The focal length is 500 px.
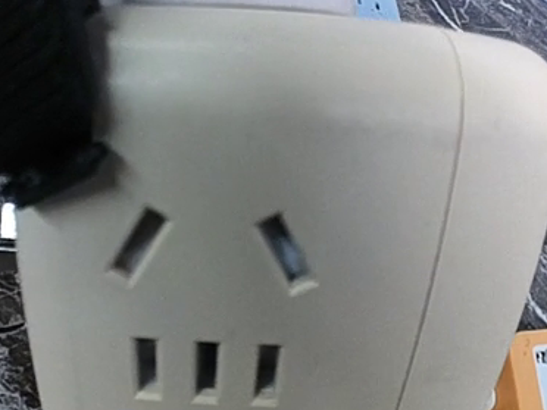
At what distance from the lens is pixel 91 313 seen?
0.159ft

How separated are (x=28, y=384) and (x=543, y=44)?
1.522ft

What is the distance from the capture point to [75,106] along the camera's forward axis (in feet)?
0.12

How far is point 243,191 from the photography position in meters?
0.05

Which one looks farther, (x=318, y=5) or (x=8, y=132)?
(x=318, y=5)

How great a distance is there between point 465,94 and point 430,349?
0.03 metres

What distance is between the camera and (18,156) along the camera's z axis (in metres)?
0.04

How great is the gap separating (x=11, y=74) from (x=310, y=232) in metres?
0.03

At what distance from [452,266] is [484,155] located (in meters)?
0.01

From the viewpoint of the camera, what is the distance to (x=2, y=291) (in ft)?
0.59

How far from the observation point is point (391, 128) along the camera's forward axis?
45mm

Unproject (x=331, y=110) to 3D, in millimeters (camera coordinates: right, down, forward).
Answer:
(5, -8, 44)

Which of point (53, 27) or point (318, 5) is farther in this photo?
point (318, 5)

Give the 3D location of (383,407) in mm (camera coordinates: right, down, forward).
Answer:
(13, 24, 55)

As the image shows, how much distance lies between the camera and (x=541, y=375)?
19.3 centimetres

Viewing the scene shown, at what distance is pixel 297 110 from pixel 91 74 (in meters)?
0.02

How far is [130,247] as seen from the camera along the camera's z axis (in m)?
0.05

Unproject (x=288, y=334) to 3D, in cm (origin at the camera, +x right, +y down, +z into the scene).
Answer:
(0.2, 1.3, 5.1)

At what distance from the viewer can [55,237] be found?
45 millimetres
